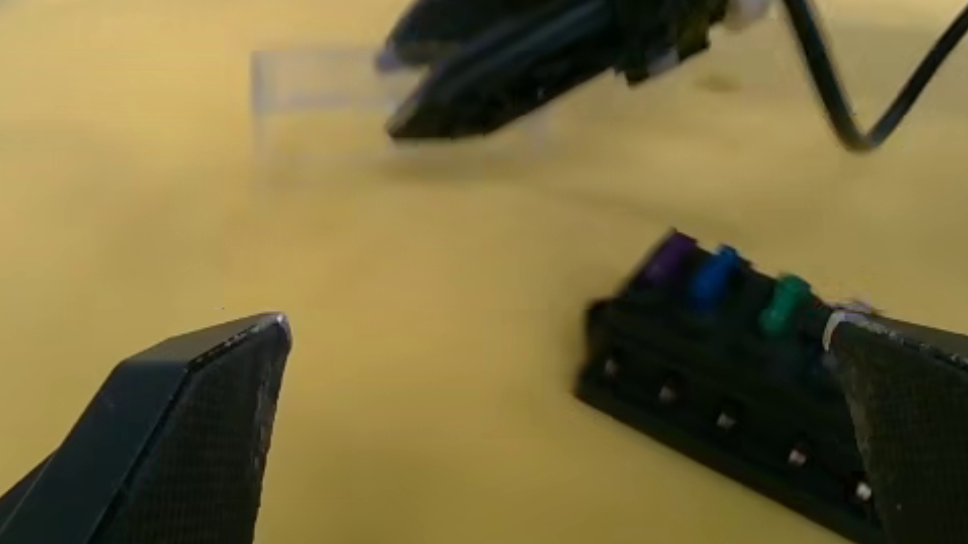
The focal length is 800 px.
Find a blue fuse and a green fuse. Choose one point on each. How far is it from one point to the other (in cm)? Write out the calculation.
Blue fuse: at (710, 286), depth ≈ 19.5 cm
Green fuse: at (791, 292), depth ≈ 19.0 cm
Offset across the image ≈ 1.8 cm
Depth offset = 19.5 - 19.0 = 0.5 cm
Distance = √(offset across the image² + depth offset²) = √(1.8² + 0.5²) = 1.9 cm
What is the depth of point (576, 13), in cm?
22.0
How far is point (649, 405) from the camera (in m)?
0.198
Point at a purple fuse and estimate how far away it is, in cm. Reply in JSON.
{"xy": [673, 255], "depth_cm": 20.7}
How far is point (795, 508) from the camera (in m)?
0.183
